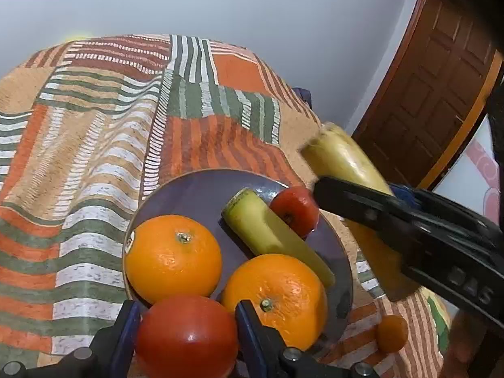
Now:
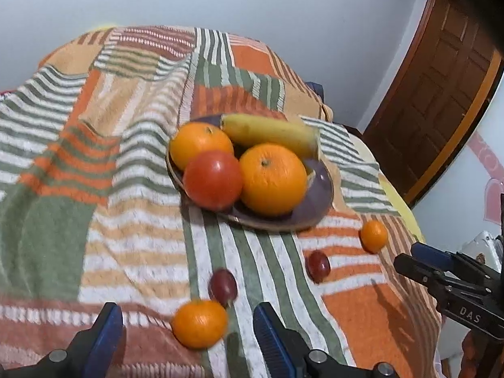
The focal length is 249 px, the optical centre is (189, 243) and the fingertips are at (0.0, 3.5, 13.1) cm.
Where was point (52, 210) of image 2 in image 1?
out of view
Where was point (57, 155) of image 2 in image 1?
out of view
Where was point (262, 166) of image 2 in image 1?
[263, 310]
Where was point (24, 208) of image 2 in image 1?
out of view
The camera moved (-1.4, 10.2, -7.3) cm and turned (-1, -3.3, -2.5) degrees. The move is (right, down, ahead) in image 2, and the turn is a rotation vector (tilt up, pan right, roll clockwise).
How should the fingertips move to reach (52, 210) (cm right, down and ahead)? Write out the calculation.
Same point in image 1: out of view, so can't triangulate
Depth by eye ≈ 19.0 cm
Right of the camera ≈ -11.8 cm
Down from the camera ≈ -2.8 cm
Offset = (right, down, depth) − fingertips = (-11.8, -2.8, 19.0) − (0.0, 3.5, 13.1) = (-11.8, -6.3, 5.9) cm
Would the fingertips close on that exact spot? no
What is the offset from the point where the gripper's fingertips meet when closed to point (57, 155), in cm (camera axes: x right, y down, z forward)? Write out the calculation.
Same point in image 1: out of view, so can't triangulate
Depth by eye ≈ 21.6 cm
Right of the camera ≈ -13.4 cm
Down from the camera ≈ -8.9 cm
Offset = (right, down, depth) − fingertips = (-13.4, -8.9, 21.6) − (0.0, 3.5, 13.1) = (-13.4, -12.4, 8.5) cm
Would the fingertips close on that exact spot? no
